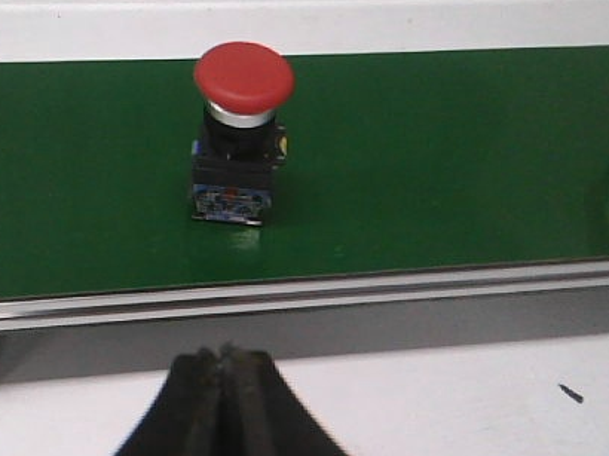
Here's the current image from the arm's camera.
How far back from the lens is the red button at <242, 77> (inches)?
Around 11 inches.

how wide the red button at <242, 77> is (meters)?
Around 0.04 meters, I'd say.

